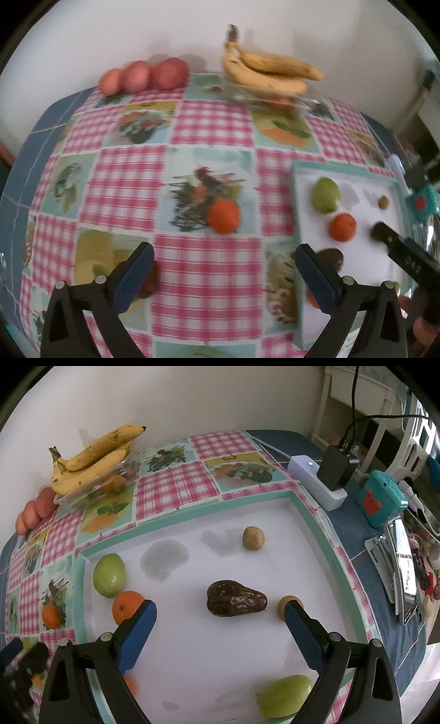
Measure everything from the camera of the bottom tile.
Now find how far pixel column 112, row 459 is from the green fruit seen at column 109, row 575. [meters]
0.206
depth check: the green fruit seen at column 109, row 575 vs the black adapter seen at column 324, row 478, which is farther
black adapter
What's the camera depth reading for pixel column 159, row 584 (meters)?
0.171
